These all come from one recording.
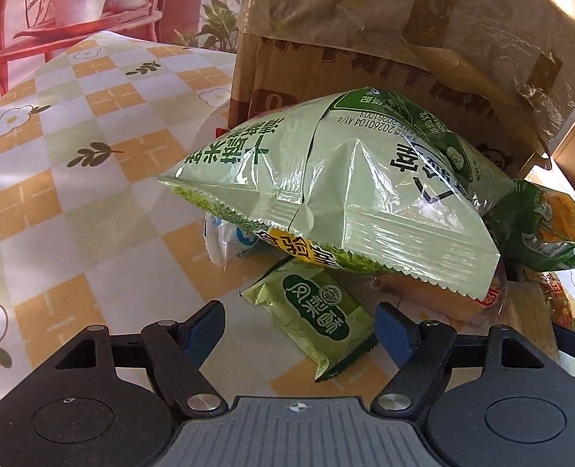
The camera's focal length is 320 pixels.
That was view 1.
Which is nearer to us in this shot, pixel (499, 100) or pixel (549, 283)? pixel (499, 100)
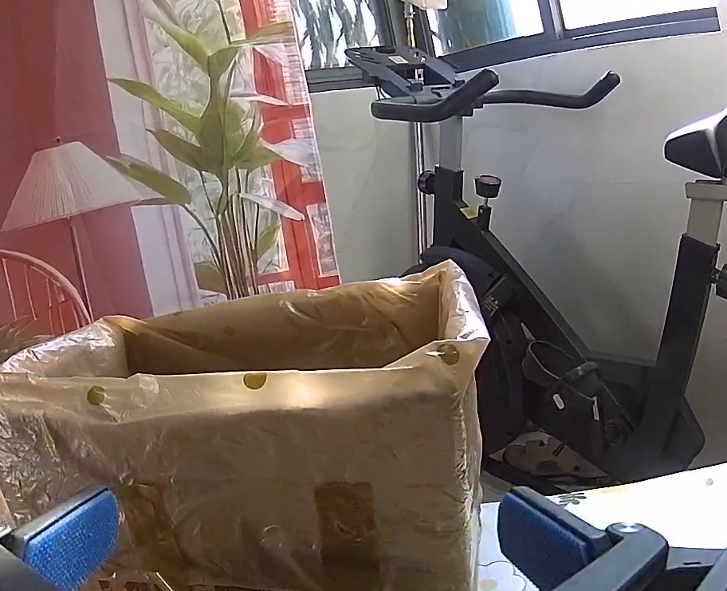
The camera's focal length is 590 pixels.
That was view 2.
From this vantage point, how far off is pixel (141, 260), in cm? 95.9 cm
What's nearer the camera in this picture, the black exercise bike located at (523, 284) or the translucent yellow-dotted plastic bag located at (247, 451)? the translucent yellow-dotted plastic bag
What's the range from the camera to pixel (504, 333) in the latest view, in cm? 118.7 cm
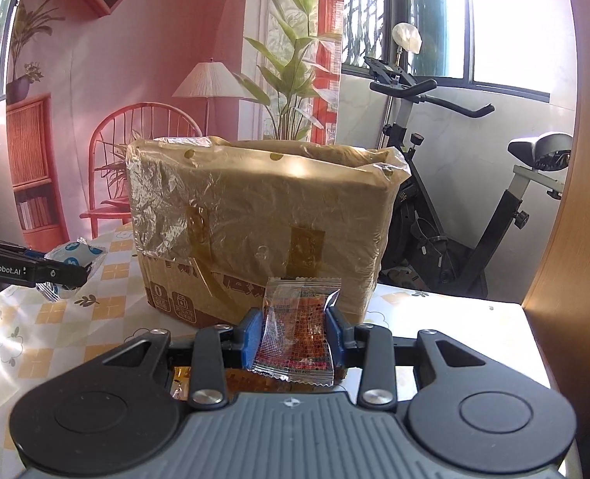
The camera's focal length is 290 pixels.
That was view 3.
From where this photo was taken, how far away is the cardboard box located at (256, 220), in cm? 24.6 cm
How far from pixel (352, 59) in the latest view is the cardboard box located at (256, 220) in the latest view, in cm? 159.5 cm
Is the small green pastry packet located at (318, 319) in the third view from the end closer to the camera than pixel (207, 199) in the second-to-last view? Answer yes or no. yes
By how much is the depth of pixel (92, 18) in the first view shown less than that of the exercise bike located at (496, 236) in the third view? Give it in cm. 22.9 cm
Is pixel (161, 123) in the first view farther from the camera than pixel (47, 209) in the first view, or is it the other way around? pixel (161, 123) in the first view
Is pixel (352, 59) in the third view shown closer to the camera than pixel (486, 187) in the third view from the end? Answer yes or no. no
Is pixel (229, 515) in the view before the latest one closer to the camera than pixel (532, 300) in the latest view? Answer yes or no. yes
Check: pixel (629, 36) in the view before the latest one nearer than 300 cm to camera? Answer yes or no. yes
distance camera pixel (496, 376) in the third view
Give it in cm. 5.4 cm
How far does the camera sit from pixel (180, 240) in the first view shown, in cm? 19.4 cm
